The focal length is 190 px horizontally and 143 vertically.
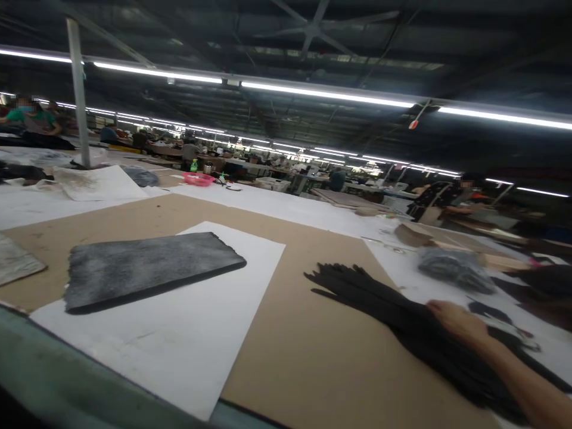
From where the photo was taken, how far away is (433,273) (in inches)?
35.40

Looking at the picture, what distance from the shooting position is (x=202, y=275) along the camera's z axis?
0.474 m

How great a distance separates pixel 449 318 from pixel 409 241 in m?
1.019

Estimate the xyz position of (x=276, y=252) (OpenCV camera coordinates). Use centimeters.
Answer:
(-4.2, 18.8, 71.9)

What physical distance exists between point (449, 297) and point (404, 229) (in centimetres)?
71.7

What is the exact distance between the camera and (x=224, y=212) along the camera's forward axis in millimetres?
1013

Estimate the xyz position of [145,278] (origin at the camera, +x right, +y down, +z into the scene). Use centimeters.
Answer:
(-35.0, 21.3, 41.9)

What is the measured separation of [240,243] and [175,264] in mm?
254

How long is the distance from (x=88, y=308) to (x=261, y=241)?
0.543 m

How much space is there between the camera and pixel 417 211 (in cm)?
310.1

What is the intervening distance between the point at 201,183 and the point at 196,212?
749 mm

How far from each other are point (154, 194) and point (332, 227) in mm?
1136

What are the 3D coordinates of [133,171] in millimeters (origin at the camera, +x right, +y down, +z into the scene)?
(-1044, -387, 1088)

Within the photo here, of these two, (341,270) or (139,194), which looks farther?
(139,194)

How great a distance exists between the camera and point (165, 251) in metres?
0.532

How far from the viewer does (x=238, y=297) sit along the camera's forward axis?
1.439 ft

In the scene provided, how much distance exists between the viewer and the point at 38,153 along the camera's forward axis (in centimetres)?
91.7

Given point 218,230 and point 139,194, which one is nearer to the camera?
point 218,230

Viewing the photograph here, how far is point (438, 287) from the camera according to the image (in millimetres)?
829

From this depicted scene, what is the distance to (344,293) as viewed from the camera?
0.590 metres
